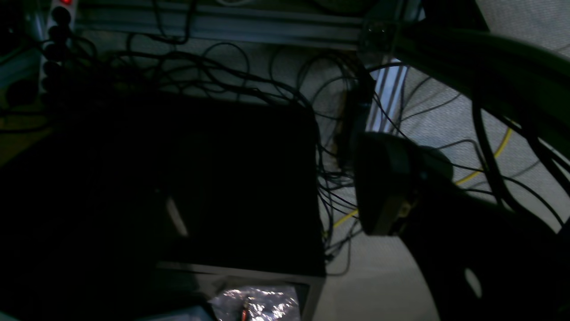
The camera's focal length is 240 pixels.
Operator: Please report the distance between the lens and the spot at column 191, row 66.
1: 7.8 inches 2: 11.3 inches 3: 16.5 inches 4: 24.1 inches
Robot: 4
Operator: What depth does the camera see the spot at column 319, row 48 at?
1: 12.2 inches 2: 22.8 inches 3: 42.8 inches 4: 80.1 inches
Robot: 2
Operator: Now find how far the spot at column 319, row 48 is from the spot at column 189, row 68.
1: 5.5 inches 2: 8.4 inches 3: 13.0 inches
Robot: 3
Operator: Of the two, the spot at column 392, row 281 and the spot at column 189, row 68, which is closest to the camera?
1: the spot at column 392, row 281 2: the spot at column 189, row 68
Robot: 2
